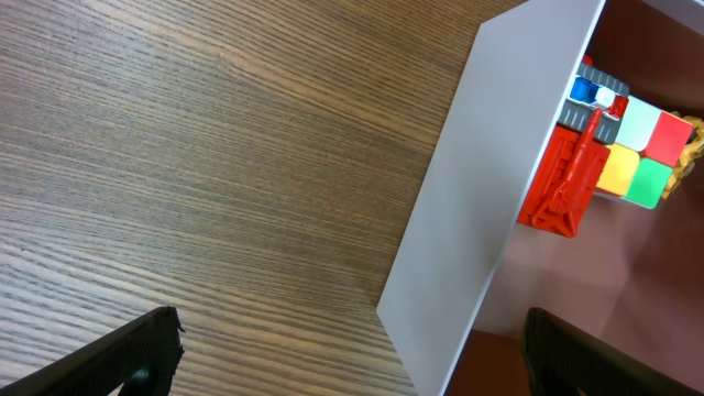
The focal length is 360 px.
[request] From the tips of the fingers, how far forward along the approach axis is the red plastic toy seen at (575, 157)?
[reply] 8 centimetres.
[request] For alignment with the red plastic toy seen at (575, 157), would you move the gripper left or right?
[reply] Right.
